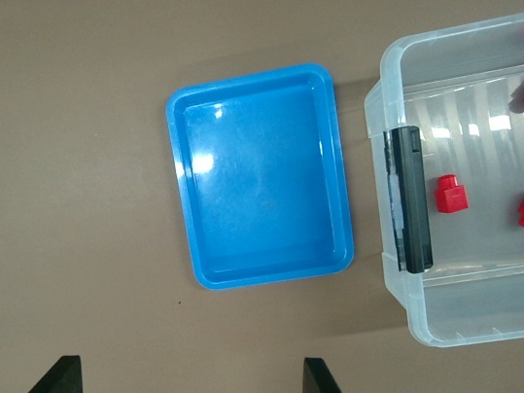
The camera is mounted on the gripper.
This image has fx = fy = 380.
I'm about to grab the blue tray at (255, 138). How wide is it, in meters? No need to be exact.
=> 0.26m.
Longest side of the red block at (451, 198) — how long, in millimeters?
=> 59mm.
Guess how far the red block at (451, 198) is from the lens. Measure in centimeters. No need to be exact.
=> 58cm.
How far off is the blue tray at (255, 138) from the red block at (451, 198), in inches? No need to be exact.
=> 13in.
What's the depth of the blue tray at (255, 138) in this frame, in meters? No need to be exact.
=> 0.62m.
